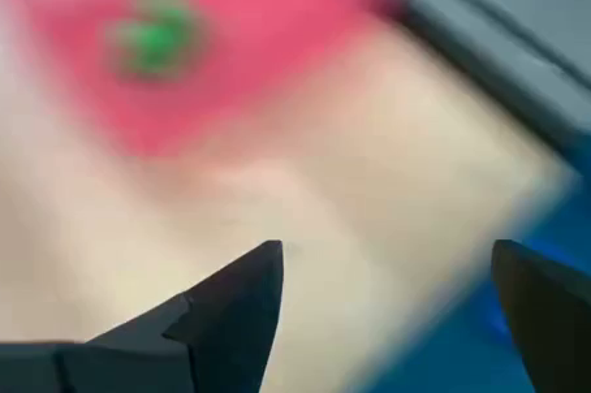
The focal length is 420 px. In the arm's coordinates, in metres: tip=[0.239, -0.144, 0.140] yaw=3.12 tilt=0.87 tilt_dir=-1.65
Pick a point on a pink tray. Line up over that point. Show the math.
Pink tray: pixel (283, 8)
Spot straight below the gripper: (345, 342)
Error right in the picture: about -0.055 m
Error up in the picture: about 0.261 m
Picture right, in the arm's axes = (cos(yaw), sin(yaw)) = (cos(3.12), sin(3.12)) = (-1.000, 0.022)
Picture up, in the arm's axes = (-sin(yaw), cos(yaw)) = (-0.022, -1.000)
Move = error right * picture right + error up * picture up = -0.055 * (-1.000, 0.022) + 0.261 * (-0.022, -1.000) = (0.049, -0.262) m
New position = tip + move = (0.239, -0.144) + (0.049, -0.262) = (0.288, -0.406) m
Distance to move = sqrt(0.049^2 + (-0.262)^2) = 0.267 m
Already lined up (within 0.02 m)? 0.267 >= 0.02, so no
